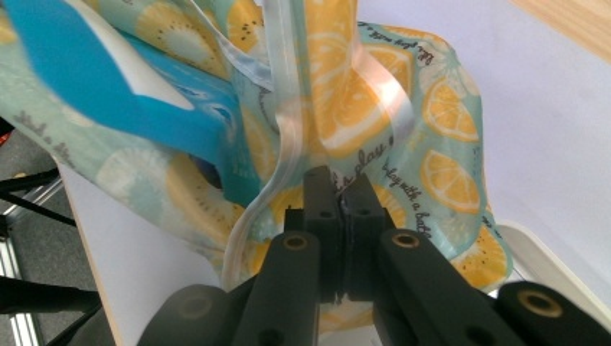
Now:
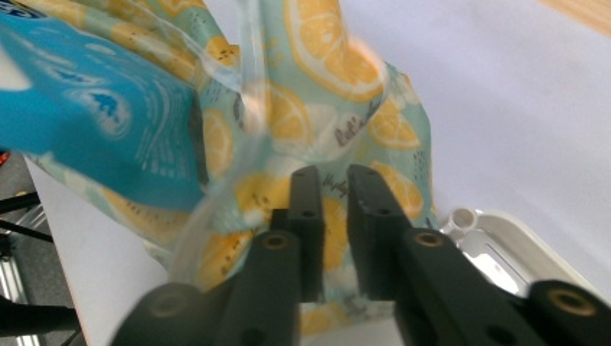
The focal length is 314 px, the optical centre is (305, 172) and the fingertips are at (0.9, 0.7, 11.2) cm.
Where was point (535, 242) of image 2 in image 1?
[543, 252]
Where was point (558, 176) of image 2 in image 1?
[564, 193]
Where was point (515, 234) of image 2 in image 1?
[524, 243]
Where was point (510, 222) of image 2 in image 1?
[521, 232]
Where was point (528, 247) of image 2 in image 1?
[536, 256]
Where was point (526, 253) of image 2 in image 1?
[534, 261]
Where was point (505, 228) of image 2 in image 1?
[515, 237]
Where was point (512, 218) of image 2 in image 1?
[523, 228]
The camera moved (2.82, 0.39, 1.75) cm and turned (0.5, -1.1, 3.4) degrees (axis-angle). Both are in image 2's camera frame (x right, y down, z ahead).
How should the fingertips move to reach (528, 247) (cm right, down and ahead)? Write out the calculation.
Match in image 1: (536, 256)
Lens distortion: small
Without the rotation = (536, 256) rotated by (-0.5, 1.1, -3.4) degrees = (551, 246)
Shift in x = 551 − 528 = 23 px
Pixels from centre = 551 − 305 = 246 px
Depth = (focal length × move right − pixels from centre × move ahead) ÷ shift = (314 × 2.82 − 246 × 1.75) ÷ 23 = (885.48 − 430.5) ÷ 23 = 454.98 ÷ 23 = 19.8 cm
Right of the camera ≈ 14.2 cm
Down from the camera ≈ 4.8 cm
From the fingertips = (right, down, depth) − fingertips = (14.2, 4.8, 19.8) − (0.9, 0.7, 11.2) = (13.3, 4.1, 8.6) cm
Is that point where the fingertips would close? no
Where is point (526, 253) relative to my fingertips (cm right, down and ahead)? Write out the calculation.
Match in image 1: (534, 261)
Lens distortion: small
Without the rotation = (534, 261) rotated by (-0.5, 1.1, -3.4) degrees = (549, 251)
Shift in x = 549 − 526 = 23 px
Pixels from centre = 549 − 305 = 244 px
Depth = (focal length × move right − pixels from centre × move ahead) ÷ shift = (314 × 2.82 − 244 × 1.75) ÷ 23 = (885.48 − 427) ÷ 23 = 458.48 ÷ 23 = 19.9 cm
Right of the camera ≈ 14.2 cm
Down from the camera ≈ 5.2 cm
From the fingertips = (right, down, depth) − fingertips = (14.2, 5.2, 19.9) − (0.9, 0.7, 11.2) = (13.3, 4.5, 8.7) cm
Is that point where the fingertips would close? no
